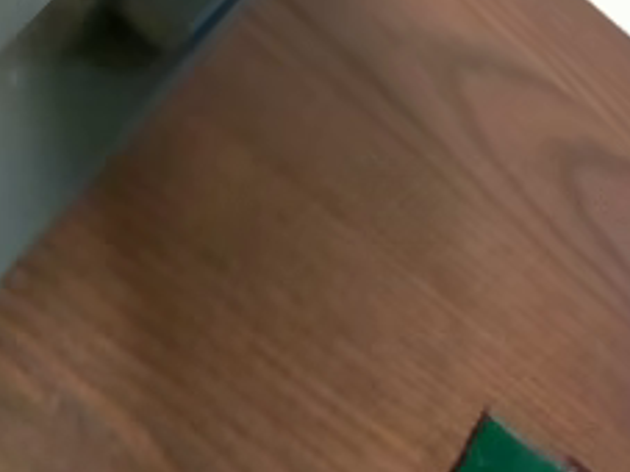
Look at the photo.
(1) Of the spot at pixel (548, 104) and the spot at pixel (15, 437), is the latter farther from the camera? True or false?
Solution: false
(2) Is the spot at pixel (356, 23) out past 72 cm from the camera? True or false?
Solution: false
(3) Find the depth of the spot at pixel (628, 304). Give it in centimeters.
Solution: 47.6
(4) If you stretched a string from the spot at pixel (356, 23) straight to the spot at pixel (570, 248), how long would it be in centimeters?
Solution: 16.1
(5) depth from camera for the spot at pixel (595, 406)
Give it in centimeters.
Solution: 45.1
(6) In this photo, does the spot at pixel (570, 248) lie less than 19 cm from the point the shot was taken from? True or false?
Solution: false
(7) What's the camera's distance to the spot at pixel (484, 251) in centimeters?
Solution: 45.1
